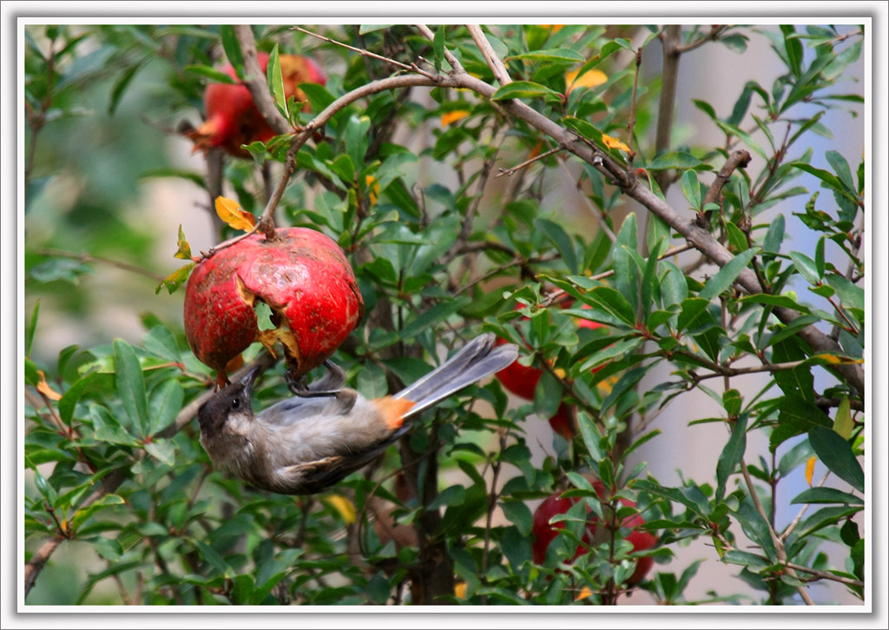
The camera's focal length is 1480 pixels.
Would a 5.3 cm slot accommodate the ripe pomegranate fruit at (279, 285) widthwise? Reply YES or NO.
NO
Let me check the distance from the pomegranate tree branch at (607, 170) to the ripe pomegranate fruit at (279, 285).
approximately 19.1 cm
